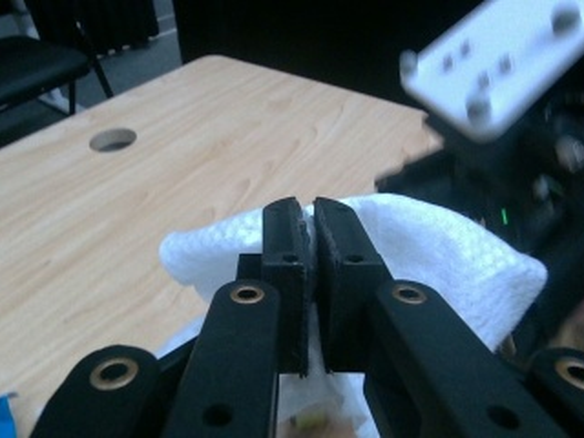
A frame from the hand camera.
From the lens, the spot at (x=312, y=161) is about 39 centimetres away.
Along the camera's viewing axis, the spot at (x=356, y=161) is 39 centimetres out.
The distance between the camera and the spot at (x=267, y=134) comes out to 43 centimetres.
Looking at the spot at (x=261, y=19) and the white wet wipe seen at (x=438, y=250), the one further back is the spot at (x=261, y=19).
Between the spot at (x=287, y=311) and the spot at (x=126, y=236), the one closer to the camera is the spot at (x=287, y=311).
The estimated depth of the spot at (x=302, y=322) from the camera is 8 centimetres.
The vector from the spot at (x=356, y=161) to the white wet wipe seen at (x=438, y=250) has a length of 31 centimetres.
